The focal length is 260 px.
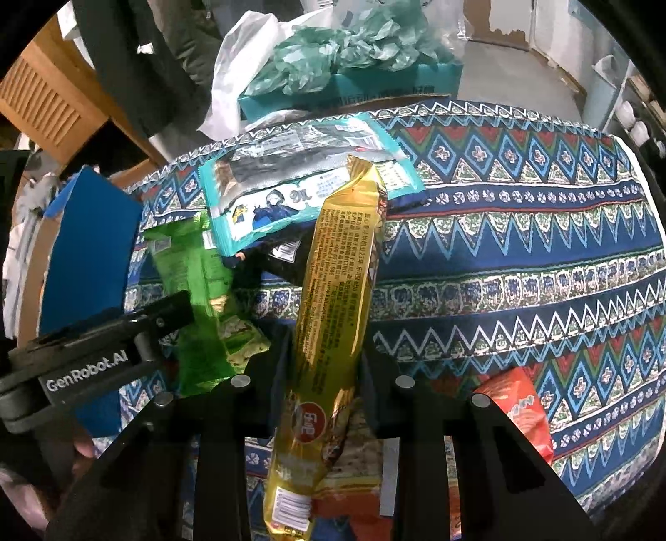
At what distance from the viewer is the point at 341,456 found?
0.091 m

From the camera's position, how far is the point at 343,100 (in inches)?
12.47

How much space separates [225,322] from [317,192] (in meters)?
0.104

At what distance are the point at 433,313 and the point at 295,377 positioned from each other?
0.111 m

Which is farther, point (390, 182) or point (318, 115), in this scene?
point (318, 115)

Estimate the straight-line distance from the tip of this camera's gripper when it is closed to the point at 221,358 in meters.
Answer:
0.067

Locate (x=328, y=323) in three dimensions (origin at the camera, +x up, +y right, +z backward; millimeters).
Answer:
(-21, 2, -99)

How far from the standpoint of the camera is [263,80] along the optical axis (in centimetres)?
28.1

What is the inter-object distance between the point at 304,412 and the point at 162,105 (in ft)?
1.928

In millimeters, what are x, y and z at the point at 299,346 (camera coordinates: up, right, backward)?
(-31, -9, -101)

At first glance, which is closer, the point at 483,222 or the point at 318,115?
the point at 483,222

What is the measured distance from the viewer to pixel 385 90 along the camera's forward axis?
297 millimetres

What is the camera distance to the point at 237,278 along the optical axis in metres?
0.206

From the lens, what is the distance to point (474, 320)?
0.506ft

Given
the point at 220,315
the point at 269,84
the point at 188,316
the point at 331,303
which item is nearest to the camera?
the point at 331,303

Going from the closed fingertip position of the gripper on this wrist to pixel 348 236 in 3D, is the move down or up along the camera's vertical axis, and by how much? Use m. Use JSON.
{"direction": "up", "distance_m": 0.050}

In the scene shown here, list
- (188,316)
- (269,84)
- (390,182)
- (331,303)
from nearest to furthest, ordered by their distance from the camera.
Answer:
(331,303), (188,316), (390,182), (269,84)

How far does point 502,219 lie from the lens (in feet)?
0.545

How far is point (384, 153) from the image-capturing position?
0.599 feet

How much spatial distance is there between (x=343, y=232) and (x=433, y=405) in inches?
2.82

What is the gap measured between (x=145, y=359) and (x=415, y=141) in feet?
0.805

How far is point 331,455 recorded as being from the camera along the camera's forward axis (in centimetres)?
9.1

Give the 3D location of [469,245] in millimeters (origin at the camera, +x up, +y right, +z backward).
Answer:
(18, 110, -170)

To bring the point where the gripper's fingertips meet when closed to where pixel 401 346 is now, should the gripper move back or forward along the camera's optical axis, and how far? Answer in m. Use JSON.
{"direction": "forward", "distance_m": 0.034}

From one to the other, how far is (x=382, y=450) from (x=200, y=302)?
132 mm

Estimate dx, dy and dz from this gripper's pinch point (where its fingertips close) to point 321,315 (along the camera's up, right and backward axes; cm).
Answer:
(1.8, -0.2, 2.9)
